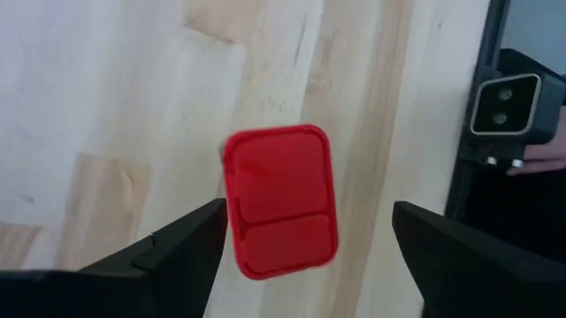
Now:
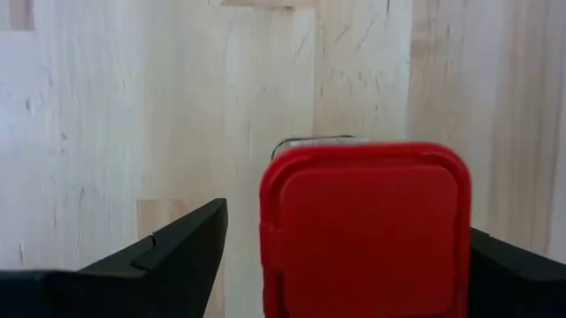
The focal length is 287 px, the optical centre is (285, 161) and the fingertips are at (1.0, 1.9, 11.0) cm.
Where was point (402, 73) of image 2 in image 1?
[298, 104]
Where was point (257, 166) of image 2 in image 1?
[186, 147]
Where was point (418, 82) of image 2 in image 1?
[307, 112]
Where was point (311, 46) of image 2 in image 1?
[240, 71]
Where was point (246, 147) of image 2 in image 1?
[179, 132]
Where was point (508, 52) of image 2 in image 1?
[364, 105]
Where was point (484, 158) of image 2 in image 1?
[342, 167]
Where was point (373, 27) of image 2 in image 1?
[284, 69]
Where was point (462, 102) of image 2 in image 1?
[332, 130]
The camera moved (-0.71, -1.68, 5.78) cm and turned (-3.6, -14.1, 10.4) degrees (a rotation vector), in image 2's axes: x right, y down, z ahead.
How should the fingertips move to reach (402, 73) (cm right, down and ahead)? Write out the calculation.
Match in image 1: (298, 104)
Lens distortion: small
With the camera's turn undone = (298, 104) rotated by (3.6, 14.1, -10.4) degrees = (358, 74)
Disparity in x = 358 − 402 = -44 px
Pixels from centre = 358 − 285 = 73 px
Depth = (focal length × move right − pixels from centre × move ahead) ÷ disparity = (287 × (-0.71) − 73 × 5.78) ÷ (-44) = (-203.77 − 421.94) ÷ (-44) = -625.71 ÷ (-44) = 14.2 cm
Right of the camera = (x − centre x) × depth ÷ focal length = (402 − 285) × 14.2 ÷ 287 = 5.8 cm
Down from the camera = (y − centre y) × depth ÷ focal length = (73 − 161) × 14.2 ÷ 287 = -4.4 cm
From the fingertips = (right, down, depth) − fingertips = (5.8, -4.4, 14.2) − (1.0, 1.9, 11.0) = (4.8, -6.3, 3.2) cm
Between the fingers? no
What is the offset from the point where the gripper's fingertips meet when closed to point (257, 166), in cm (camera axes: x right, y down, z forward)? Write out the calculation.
Match in image 1: (186, 147)
Lens distortion: small
With the camera's turn undone = (186, 147) rotated by (3.6, 14.1, -10.4) degrees = (257, 141)
Disparity in y = 141 − 166 = -25 px
Pixels from centre = 141 − 161 = -20 px
Depth = (focal length × move down − pixels from centre × move ahead) ÷ disparity = (287 × (-1.68) − (-20) × 5.78) ÷ (-25) = (-482.16 − (-115.6)) ÷ (-25) = -366.56 ÷ (-25) = 14.7 cm
Right of the camera = (x − centre x) × depth ÷ focal length = (257 − 285) × 14.7 ÷ 287 = -1.4 cm
Down from the camera = (y − centre y) × depth ÷ focal length = (166 − 161) × 14.7 ÷ 287 = 0.3 cm
From the fingertips = (right, down, depth) − fingertips = (-1.4, 0.3, 14.7) − (1.0, 1.9, 11.0) = (-2.4, -1.6, 3.7) cm
Between the fingers? no
